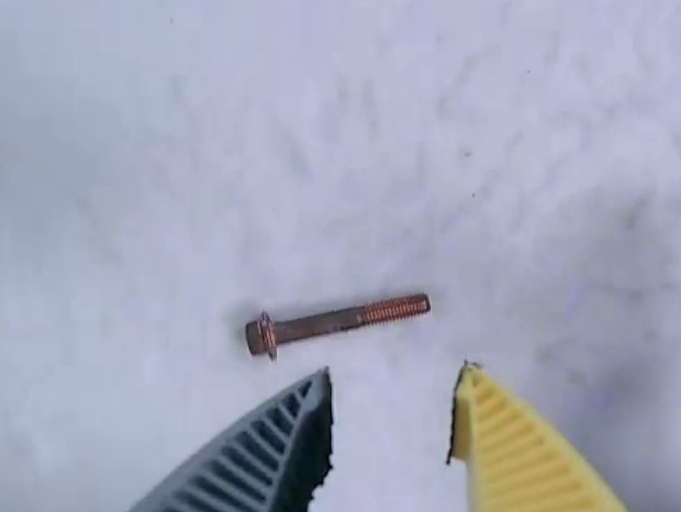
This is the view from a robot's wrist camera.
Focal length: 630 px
1. checking depth order, pixel (221,505) or pixel (85,246) nearer the camera?
pixel (221,505)
2. What's the distance to pixel (642,77) from the camera position in centimetres?
24.6
3. From this vantage point, how far off is pixel (299,129) in centimetres?
25.4
4. In this picture, how far from the camera is pixel (169,356) in centimetres?
26.8
5. What depth would a depth sensor at the camera report for pixel (399,473) in centimetres?
27.1
6. Is pixel (99,45) nearer than 30cm to the camera or not?
yes
